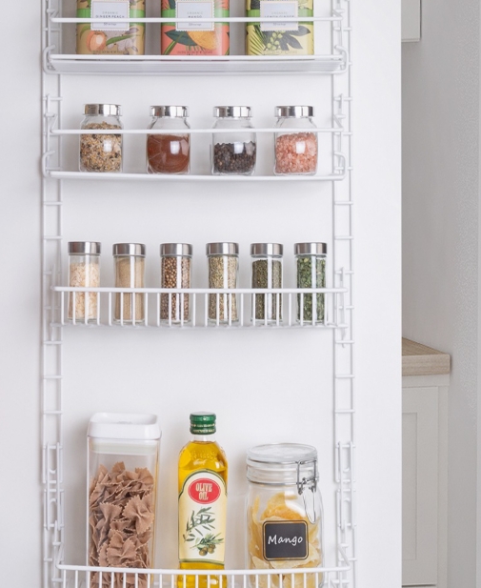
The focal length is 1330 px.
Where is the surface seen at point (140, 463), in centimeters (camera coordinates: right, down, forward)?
(-14, 23, 181)

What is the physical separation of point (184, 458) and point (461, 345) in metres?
1.26

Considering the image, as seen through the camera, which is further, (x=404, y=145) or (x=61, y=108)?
(x=404, y=145)

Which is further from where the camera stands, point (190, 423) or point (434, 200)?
point (434, 200)

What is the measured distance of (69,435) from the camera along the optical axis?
1.91 meters

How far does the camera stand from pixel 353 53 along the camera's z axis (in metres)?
1.91

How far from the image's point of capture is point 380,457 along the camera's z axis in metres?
1.90

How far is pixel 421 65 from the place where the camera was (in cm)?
324

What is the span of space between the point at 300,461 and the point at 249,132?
1.47 feet

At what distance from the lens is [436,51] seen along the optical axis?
3.11 metres

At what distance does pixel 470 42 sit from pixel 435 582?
46.7 inches

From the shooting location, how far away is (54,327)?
74.6 inches

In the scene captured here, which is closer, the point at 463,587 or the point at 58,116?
the point at 58,116

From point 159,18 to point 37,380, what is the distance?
529 mm

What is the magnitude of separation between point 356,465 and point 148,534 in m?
0.32

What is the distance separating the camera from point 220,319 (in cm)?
182

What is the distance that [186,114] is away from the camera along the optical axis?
1.88 m

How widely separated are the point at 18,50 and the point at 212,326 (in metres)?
0.48

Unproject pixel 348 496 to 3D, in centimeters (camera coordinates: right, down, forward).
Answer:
(15, 29, 188)

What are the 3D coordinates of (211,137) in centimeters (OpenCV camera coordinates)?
(-4, -22, 189)

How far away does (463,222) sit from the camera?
2.92m
